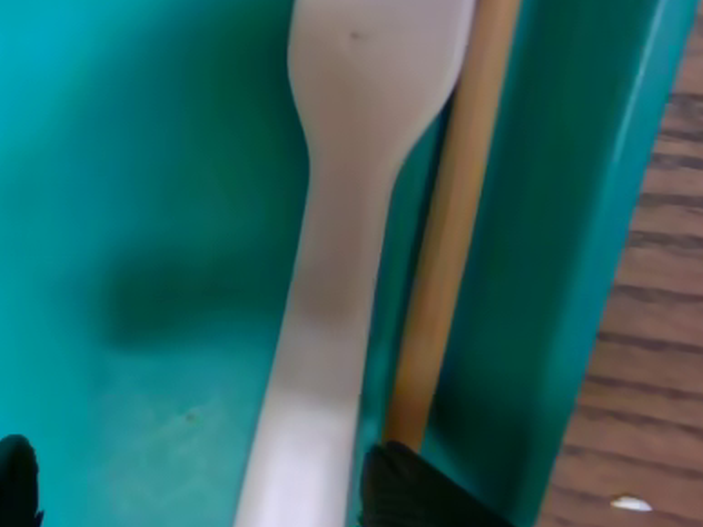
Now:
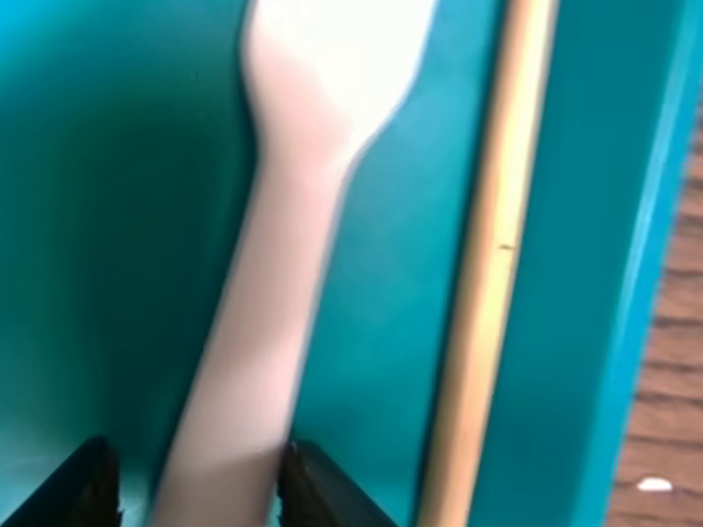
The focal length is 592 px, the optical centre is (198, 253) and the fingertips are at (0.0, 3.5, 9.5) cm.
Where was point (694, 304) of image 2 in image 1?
[695, 329]
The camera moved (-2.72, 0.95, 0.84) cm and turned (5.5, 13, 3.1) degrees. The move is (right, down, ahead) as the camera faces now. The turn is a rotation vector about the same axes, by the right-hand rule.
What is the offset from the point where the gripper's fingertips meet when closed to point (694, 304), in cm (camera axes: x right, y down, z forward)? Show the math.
Same point in image 1: (695, 329)
Lens distortion: small
With the camera's turn undone = (695, 329) rotated by (-5.5, -13, -3.1) degrees = (509, 352)
Shift in x = 509 - 694 = -185 px
Pixels from centre = 509 - 198 = 311 px
Depth = (focal length × move right - pixels from centre × move ahead) / shift = (592 × (-2.72) - 311 × 0.84) / (-185) = (-1610.24 - 261.24) / (-185) = -1871.48 / (-185) = 10.1 cm
Right of the camera = (x - centre x) × depth / focal length = (694 - 198) × 10.1 / 592 = 8.5 cm
Down from the camera = (y - centre y) × depth / focal length = (304 - 253) × 10.1 / 592 = 0.9 cm
Offset = (right, down, depth) - fingertips = (8.5, 0.9, 10.1) - (0.0, 3.5, 9.5) = (8.5, -2.6, 0.6) cm
Between the fingers? no
